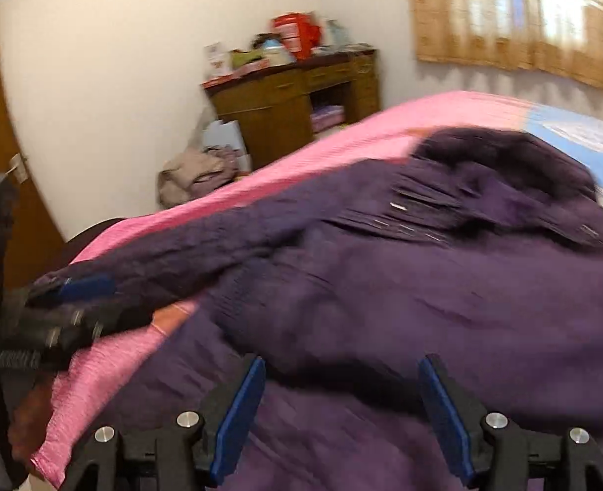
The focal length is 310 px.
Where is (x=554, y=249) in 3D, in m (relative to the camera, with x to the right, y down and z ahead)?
(0.223, -0.003, 0.205)

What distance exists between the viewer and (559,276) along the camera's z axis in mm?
175

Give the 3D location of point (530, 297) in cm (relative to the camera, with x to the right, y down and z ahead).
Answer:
(16.2, 3.4, 17.2)

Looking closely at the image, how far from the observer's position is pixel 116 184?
1505mm

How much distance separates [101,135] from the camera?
53.05 inches

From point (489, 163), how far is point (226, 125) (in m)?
1.619

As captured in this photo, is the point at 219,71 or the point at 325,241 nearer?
the point at 325,241

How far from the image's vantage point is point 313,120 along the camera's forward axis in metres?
1.769

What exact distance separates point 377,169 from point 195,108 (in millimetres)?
1722

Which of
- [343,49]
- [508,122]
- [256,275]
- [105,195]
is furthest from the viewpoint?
[343,49]

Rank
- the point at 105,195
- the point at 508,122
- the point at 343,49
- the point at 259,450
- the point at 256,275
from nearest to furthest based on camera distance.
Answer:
the point at 259,450
the point at 256,275
the point at 508,122
the point at 105,195
the point at 343,49

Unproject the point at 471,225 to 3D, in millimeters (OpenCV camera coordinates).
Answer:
(167, -24, 270)

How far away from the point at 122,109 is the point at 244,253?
165.6cm

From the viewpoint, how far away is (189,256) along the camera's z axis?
31.2cm

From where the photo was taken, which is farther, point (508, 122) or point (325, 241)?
point (508, 122)

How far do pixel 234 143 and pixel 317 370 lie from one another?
1719 mm

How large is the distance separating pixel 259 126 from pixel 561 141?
142.5 cm

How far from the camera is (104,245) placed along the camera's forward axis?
1.468 ft

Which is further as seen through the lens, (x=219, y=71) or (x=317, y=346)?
(x=219, y=71)

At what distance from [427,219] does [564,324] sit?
6.68 inches

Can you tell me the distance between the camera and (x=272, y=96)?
4.821 ft

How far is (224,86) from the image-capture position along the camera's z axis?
157.3 centimetres

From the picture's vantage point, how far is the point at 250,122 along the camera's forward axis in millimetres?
1604
